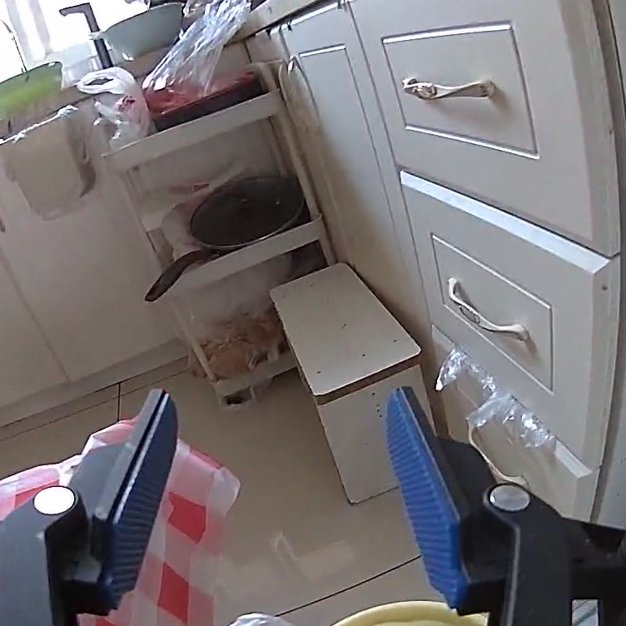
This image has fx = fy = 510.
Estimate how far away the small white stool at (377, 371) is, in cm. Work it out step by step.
Real span ≈ 16.2 cm
Edges: (313, 395), (419, 356)
Span in pixels = sqrt((419 - 313)^2 + (395 - 356)^2) = 113 px
Distance from the camera = focal length * real span / span in pixels = 510 * 16.2 / 113 = 73.1 cm
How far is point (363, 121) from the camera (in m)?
0.639
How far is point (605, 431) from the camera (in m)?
0.366
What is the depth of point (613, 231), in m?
0.287
